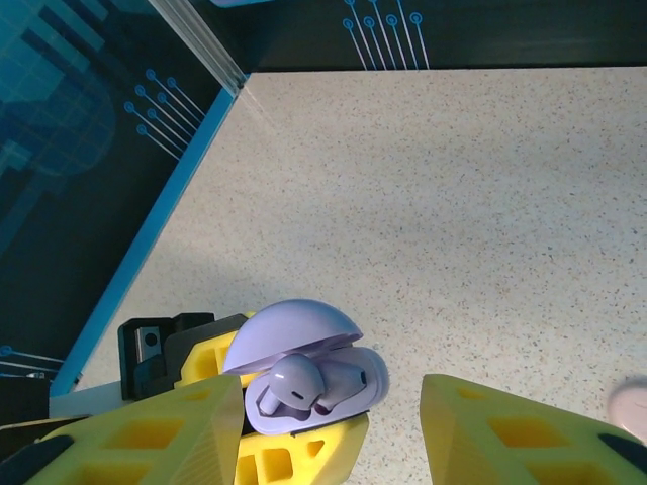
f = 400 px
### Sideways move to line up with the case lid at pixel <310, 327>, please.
0.6 cm left

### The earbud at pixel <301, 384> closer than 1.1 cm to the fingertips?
no

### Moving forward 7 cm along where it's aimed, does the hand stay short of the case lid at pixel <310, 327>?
no

